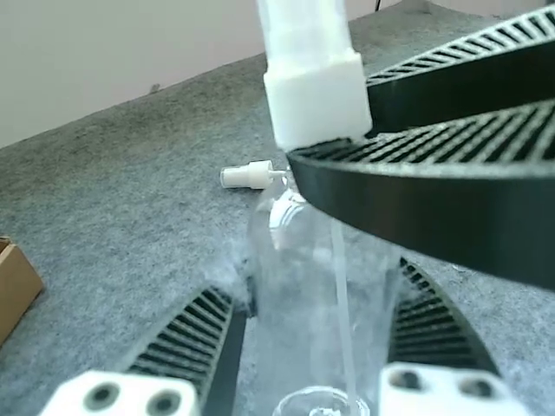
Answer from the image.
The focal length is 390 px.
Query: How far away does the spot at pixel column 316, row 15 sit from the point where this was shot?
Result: Around 3.5 in.
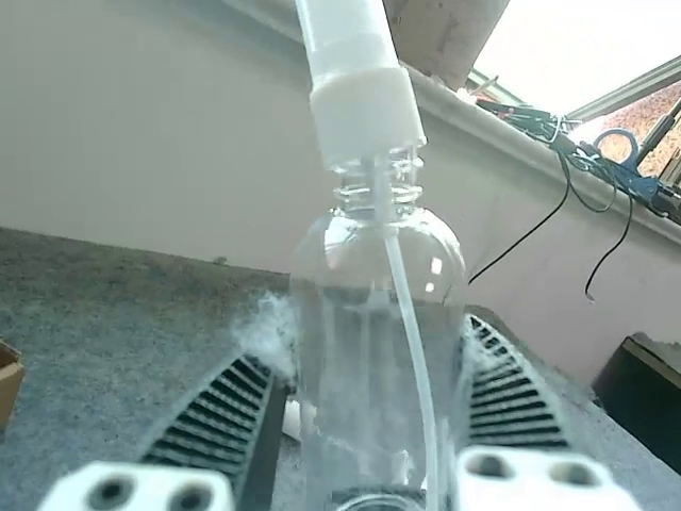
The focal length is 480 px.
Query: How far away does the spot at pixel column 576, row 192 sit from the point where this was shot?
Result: Around 28.8 in.
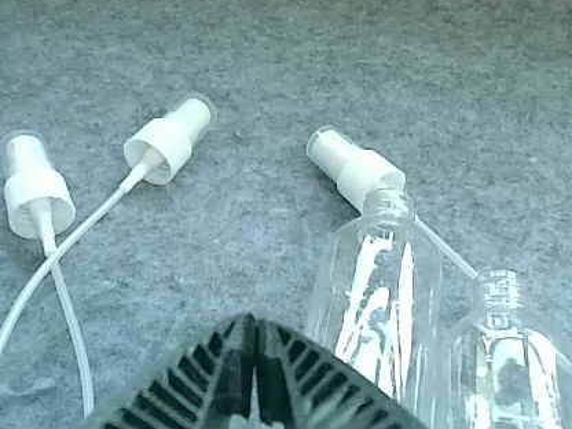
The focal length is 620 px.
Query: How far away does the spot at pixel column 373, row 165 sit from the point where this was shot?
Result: Around 9.5 in.
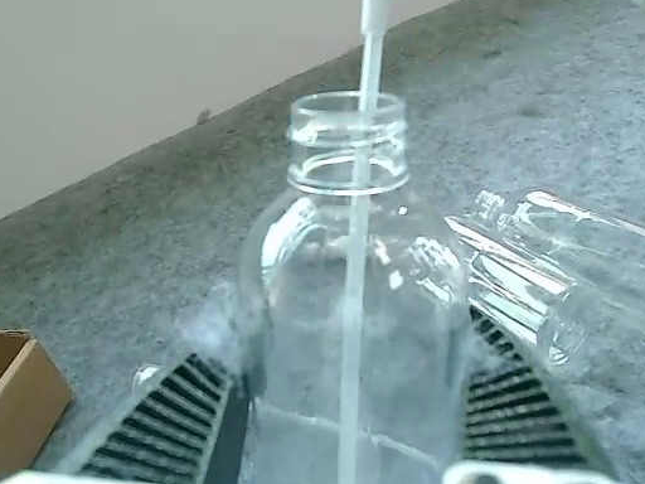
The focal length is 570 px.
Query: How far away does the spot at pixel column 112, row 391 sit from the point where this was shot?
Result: Around 10.9 in.
